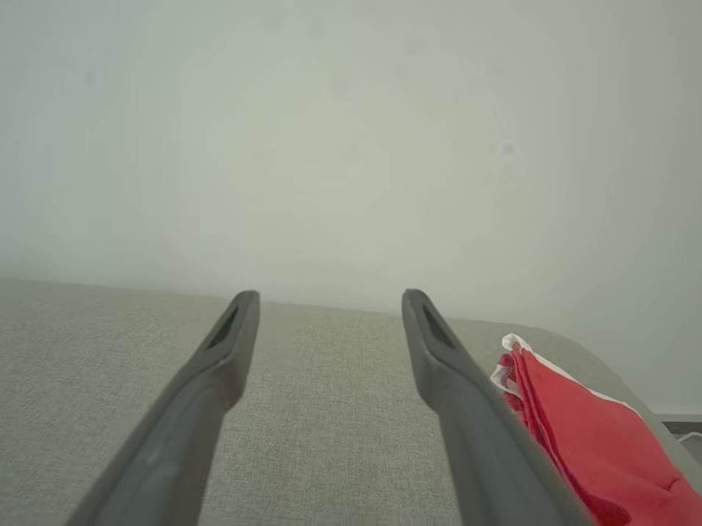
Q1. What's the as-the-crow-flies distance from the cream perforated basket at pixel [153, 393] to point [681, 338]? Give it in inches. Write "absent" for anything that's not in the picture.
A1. absent

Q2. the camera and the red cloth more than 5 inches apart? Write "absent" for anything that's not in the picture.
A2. Yes.

